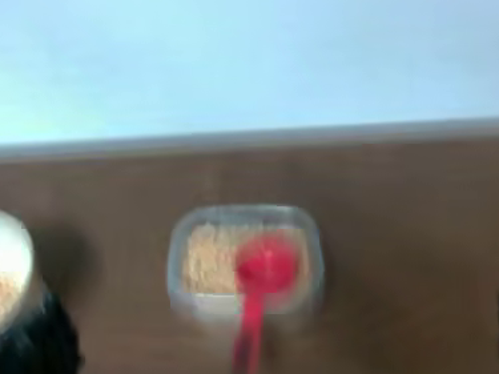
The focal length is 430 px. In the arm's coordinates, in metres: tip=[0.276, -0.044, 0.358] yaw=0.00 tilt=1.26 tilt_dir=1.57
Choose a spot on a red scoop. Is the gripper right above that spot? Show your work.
Red scoop: pixel (266, 257)
Going straight down, the gripper lands: below the picture
Error right in the picture ≈ -0.006 m
Error up in the picture ≈ 0.230 m
Picture right, in the arm's axes = (cos(yaw), sin(yaw)) = (cos(0.00), sin(0.00)) = (1.000, 0.000)
Picture up, in the arm's axes = (-sin(yaw), cos(yaw)) = (0.000, 1.000)
Move = error right × picture right + error up × picture up = -0.006 × (1.000, 0.000) + 0.230 × (0.000, 1.000) = (-0.006, 0.230) m
New position = tip + move = (0.276, -0.044) + (-0.006, 0.230) = (0.270, 0.186) m
Distance to move = √((-0.006)² + 0.230²) = 0.230 m
Lined up (within 0.02 m)? 0.230 ≥ 0.02, so no
